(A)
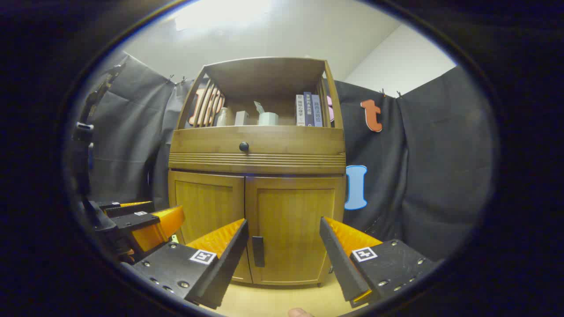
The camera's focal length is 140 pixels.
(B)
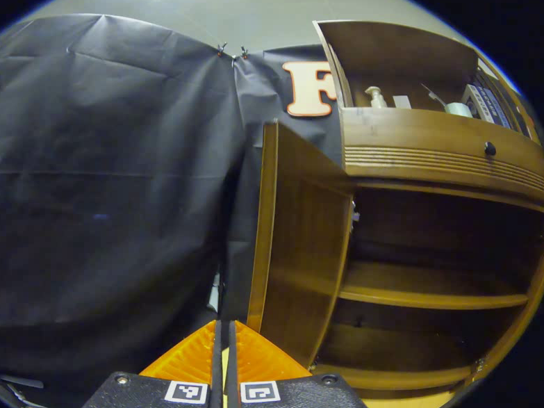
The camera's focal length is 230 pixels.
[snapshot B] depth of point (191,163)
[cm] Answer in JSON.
{"estimate_cm": 66.5}
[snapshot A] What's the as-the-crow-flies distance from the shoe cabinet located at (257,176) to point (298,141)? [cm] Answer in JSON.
{"estimate_cm": 16.0}
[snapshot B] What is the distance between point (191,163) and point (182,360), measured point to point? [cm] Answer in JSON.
{"estimate_cm": 67.5}
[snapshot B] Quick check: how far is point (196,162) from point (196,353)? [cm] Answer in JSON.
{"estimate_cm": 67.4}
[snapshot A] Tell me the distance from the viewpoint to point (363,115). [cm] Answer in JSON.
{"estimate_cm": 91.2}
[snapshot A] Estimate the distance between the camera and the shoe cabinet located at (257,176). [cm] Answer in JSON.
{"estimate_cm": 38.6}
